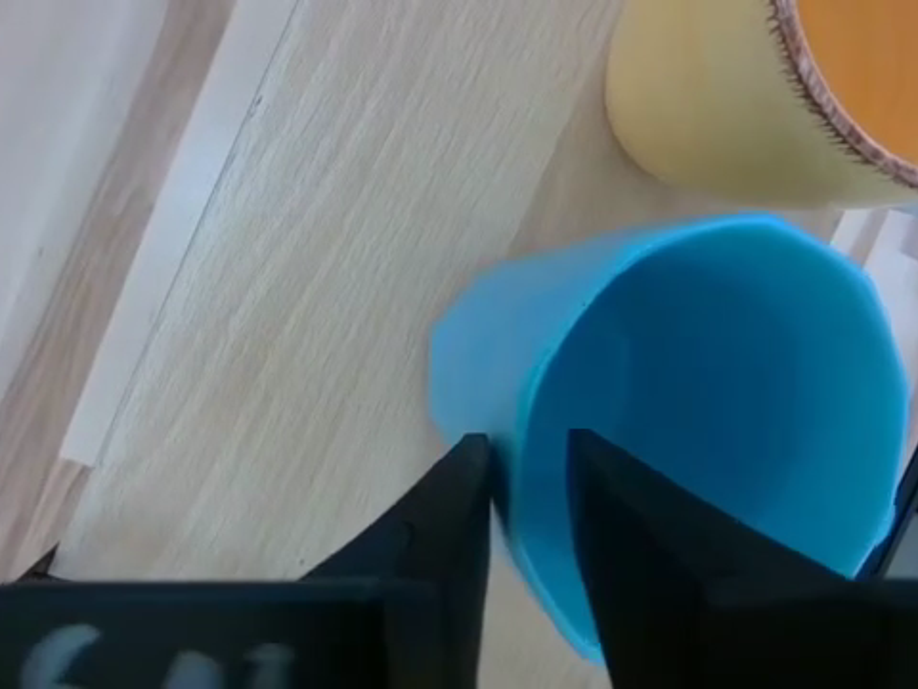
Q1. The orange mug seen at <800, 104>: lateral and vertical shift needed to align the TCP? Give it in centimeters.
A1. Translate 4.7 cm right and 5.9 cm up.

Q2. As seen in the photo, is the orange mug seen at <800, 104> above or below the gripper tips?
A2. The orange mug seen at <800, 104> appears above the gripper tips in the photo.

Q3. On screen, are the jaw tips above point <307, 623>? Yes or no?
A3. Yes.

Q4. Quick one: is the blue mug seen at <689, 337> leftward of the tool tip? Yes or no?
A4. no

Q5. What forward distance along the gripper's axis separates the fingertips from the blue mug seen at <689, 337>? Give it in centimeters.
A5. 6.8 cm or so.

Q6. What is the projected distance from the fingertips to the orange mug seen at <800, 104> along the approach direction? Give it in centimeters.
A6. 1.8 cm from the fingertips.

